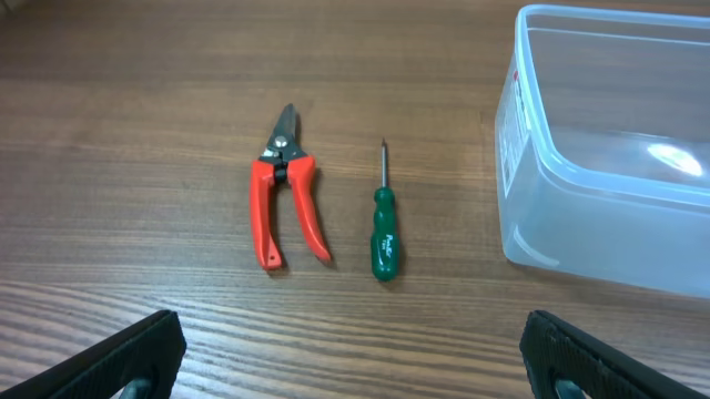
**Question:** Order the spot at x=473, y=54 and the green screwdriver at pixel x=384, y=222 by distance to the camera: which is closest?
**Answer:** the green screwdriver at pixel x=384, y=222

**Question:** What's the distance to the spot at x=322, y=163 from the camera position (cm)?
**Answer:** 30.5 cm

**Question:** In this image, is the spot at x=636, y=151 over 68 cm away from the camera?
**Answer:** no

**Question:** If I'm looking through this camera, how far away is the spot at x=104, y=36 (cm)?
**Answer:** 45.8 cm

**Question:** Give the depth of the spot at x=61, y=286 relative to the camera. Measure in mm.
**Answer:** 234 mm

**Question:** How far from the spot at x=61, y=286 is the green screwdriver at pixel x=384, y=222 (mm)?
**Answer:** 217 mm

